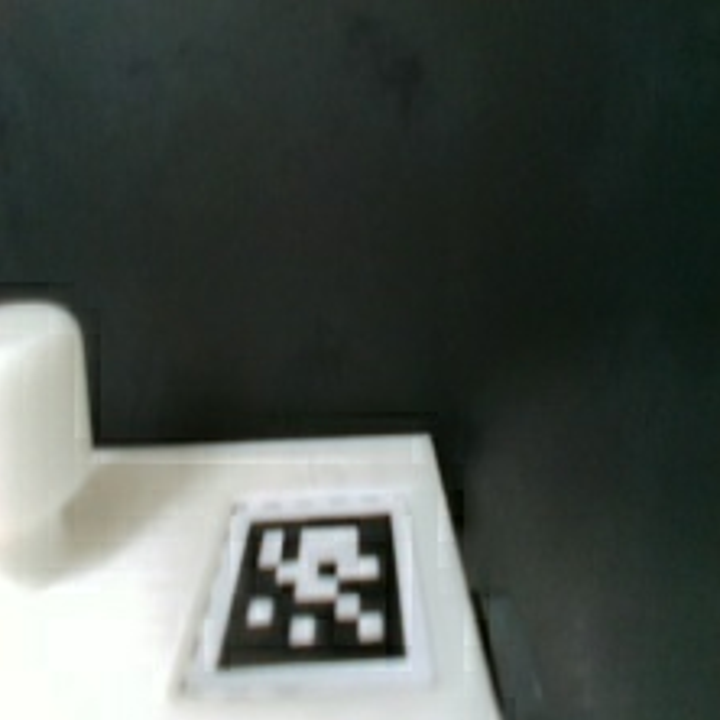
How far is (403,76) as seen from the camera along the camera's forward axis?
84 millimetres

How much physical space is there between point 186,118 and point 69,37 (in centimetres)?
2.0

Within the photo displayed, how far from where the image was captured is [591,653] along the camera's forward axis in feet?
0.33

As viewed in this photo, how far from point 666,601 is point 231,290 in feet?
0.29

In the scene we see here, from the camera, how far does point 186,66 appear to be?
0.276 ft

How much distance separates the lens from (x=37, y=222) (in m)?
0.09

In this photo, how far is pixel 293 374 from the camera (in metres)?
0.09

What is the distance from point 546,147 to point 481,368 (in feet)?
0.08

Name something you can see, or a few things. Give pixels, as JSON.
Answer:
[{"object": "knob", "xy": [34, 420]}]

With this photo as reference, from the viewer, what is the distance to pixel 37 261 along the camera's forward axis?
8.9 centimetres

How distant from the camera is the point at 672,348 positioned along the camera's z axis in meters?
0.09

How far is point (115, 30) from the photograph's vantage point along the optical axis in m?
0.08

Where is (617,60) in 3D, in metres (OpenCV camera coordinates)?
(0.042, -0.028, 0.084)

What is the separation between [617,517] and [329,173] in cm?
6.5

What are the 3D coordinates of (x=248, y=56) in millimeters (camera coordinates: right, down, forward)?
(-18, -28, 84)
